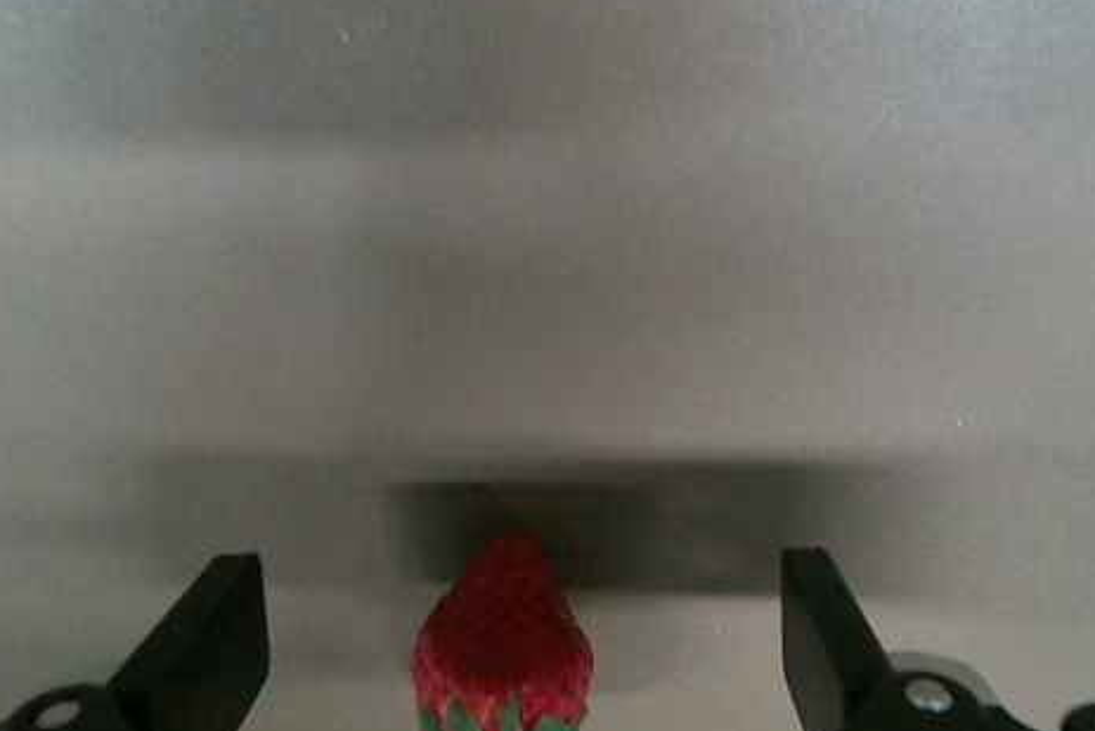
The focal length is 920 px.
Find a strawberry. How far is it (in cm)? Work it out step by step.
Pixel: (502, 663)
Edge pixels: (420, 706), (576, 622)
Size in pixels = √((576 − 420)² + (706 − 622)²) = 177 px
Real size ≈ 2.9 cm
Depth = focal length × real size ÷ size in pixels = 920 × 2.9 ÷ 177 = 15.1 cm
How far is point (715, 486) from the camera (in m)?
0.16
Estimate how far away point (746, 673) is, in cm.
17.1
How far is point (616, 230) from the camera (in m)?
0.15
